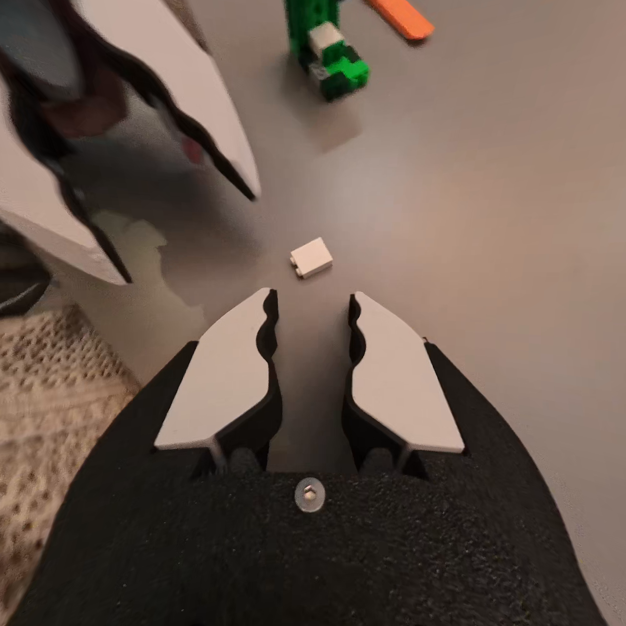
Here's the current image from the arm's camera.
**How far into the scene is the point at x=147, y=170, counting from the camera?**
18.4 cm

**Using depth, how far is the point at x=263, y=218 from the point at x=336, y=293?**
6.9 cm

**Tell me how far into the scene the point at x=183, y=123 sits, measured from the camera.**
10.9 cm

**Could you tell me how far apart the point at x=183, y=123 and the point at x=577, y=214 really are?**
21.0 cm

**What's the camera's distance to the point at x=263, y=218?**
16.8 cm

**Let me know the depth of the point at x=525, y=436.**
13.0 cm

